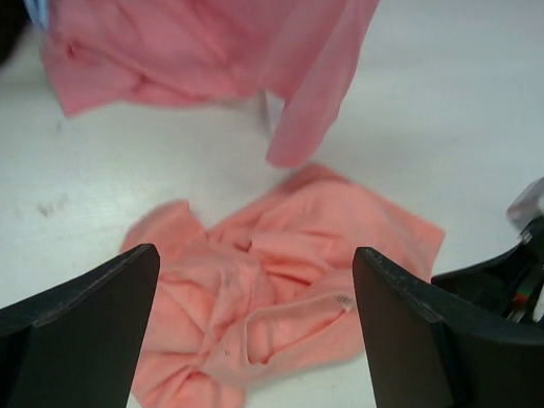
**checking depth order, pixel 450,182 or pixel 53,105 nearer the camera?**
pixel 53,105

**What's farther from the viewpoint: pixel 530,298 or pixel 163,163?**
pixel 163,163

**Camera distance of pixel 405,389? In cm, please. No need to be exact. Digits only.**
9

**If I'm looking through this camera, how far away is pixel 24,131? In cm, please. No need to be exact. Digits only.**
43

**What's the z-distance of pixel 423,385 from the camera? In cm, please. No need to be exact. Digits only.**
8

